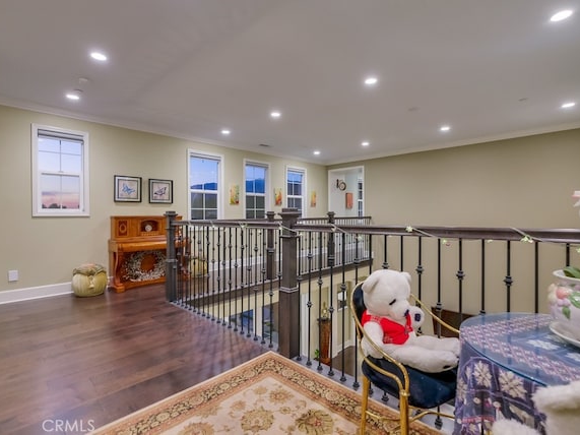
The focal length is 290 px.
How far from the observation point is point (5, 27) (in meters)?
2.45

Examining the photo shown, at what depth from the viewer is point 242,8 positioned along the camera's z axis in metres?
2.19

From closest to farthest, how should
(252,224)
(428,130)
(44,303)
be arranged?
1. (252,224)
2. (44,303)
3. (428,130)

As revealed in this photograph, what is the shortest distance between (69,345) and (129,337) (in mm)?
470

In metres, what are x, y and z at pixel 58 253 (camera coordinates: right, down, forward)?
(-3.33, 0.52, 4.28)

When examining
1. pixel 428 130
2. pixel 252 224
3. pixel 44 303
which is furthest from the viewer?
pixel 428 130

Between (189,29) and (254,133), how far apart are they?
10.1ft

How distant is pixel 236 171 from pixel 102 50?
143 inches

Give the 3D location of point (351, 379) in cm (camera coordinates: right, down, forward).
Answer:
(44, 114, 203)

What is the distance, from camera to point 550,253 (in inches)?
195

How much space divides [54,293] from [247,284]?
2741 mm

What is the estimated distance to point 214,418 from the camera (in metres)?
1.67

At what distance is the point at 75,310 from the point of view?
3583 mm

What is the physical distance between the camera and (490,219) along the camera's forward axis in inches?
223

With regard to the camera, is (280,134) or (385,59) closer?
(385,59)

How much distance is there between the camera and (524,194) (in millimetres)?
5236

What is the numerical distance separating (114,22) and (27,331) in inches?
118

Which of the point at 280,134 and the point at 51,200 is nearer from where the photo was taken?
the point at 51,200

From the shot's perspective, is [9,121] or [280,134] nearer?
[9,121]

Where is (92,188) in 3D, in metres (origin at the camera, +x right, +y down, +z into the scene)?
(-3.02, -0.44, 4.54)

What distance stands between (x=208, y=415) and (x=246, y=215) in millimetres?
5009

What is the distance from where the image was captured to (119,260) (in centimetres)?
445

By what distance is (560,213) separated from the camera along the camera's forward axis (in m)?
4.90
